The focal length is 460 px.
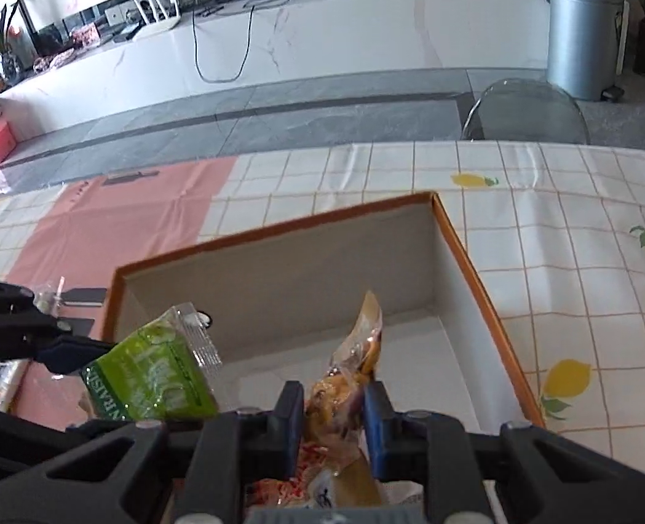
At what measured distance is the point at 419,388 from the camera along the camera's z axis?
0.312m

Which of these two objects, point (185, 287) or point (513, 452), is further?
point (185, 287)

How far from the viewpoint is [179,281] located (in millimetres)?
297

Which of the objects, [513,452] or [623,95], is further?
[623,95]

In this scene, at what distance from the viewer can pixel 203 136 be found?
1.509 meters

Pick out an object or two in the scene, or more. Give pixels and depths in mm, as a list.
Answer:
- orange-rimmed box (483, 293): 222 mm
- grey bin (581, 35): 1151 mm
- pink mat (138, 220): 519 mm
- checked tablecloth (606, 213): 393 mm
- long white cabinet (342, 30): 1500 mm

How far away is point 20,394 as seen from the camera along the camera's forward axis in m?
0.374

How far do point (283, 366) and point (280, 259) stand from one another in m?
0.093

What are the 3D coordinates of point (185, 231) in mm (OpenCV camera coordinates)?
(-147, -34, 483)

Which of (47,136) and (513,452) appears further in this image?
(47,136)

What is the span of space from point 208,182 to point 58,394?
29.9cm

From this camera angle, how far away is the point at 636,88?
1.305 metres

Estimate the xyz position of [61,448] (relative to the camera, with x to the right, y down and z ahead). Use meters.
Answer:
(-0.089, 0.062, 0.129)

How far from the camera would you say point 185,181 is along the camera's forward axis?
21.96 inches

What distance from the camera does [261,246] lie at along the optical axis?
290 millimetres

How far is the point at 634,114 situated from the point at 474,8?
2.113 ft

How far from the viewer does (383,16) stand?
144.0 centimetres

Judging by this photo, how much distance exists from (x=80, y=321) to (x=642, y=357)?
515 millimetres
